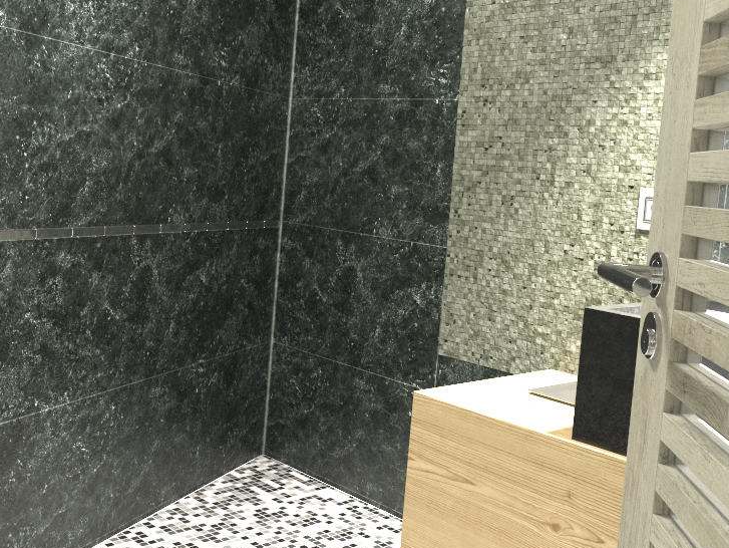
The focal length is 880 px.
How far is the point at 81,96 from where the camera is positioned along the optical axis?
2752 mm

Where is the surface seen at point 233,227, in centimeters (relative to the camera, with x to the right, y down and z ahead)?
(-53, -19, 365)

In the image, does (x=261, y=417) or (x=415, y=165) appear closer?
(x=415, y=165)

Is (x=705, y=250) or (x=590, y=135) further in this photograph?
(x=590, y=135)

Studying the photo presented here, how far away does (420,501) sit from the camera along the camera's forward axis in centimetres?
246

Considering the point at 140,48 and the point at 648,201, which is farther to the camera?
the point at 140,48

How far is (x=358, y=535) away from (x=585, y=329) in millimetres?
1578

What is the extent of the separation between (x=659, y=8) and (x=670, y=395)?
183cm

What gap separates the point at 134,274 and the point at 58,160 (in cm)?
54

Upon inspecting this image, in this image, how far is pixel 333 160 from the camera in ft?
12.3

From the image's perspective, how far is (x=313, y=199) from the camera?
3845 mm

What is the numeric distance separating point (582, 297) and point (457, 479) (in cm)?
79

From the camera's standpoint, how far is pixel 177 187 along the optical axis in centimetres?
327

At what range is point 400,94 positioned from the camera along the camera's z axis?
3424mm

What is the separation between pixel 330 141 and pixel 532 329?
4.32 feet

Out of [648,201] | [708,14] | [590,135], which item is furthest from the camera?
[590,135]

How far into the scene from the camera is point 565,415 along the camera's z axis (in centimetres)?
231

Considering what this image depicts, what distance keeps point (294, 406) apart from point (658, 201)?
2.97 meters

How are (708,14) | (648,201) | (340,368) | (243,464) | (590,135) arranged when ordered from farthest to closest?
(243,464) → (340,368) → (590,135) → (648,201) → (708,14)

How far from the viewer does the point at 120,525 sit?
10.6 feet

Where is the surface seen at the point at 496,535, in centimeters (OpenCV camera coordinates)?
(34, 67, 225)

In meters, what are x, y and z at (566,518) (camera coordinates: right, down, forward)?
(0.48, 0.58, 2.08)

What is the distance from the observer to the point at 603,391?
6.64 feet
